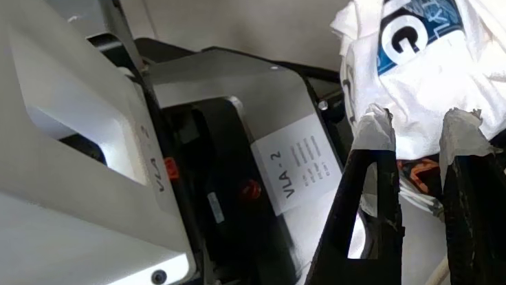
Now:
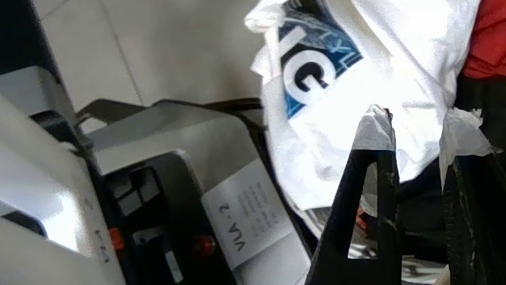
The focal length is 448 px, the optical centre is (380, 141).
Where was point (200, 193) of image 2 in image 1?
[250, 139]
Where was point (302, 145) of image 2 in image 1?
[389, 100]
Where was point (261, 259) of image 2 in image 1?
[308, 208]
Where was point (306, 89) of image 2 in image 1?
[400, 50]
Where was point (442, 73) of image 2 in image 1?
out of view
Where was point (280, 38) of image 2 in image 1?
[386, 0]
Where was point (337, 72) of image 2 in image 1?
[429, 40]
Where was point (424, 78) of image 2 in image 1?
out of view
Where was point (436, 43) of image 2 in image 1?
out of view
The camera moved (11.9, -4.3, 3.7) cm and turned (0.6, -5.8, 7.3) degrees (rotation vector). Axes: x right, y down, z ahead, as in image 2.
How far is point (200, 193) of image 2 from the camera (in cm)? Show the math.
In image 1: (250, 139)
Lens distortion: small
Corrected for the turn = (250, 139) rotated by (-0.6, 5.8, -7.3) degrees = (299, 157)
Parallax in x = 299 − 200 = 99 px
Pixels from centre = 299 − 380 = -81 px
Depth = (focal length × move right − pixels from centre × move ahead) / parallax = (448 × 11.9 − (-81) × 3.7) / 99 = (5331.2 − (-299.7)) / 99 = 5630.9 / 99 = 56.9 cm
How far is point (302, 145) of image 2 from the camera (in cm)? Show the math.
In image 1: (389, 100)
Lens distortion: small
Corrected for the turn = (389, 100) rotated by (-0.6, 5.8, -7.3) degrees = (429, 101)
Parallax in x = 429 − 302 = 127 px
Pixels from centre = 429 − 380 = 49 px
Depth = (focal length × move right − pixels from centre × move ahead) / parallax = (448 × 11.9 − 49 × 3.7) / 127 = (5331.2 − 181.3) / 127 = 5149.9 / 127 = 40.6 cm
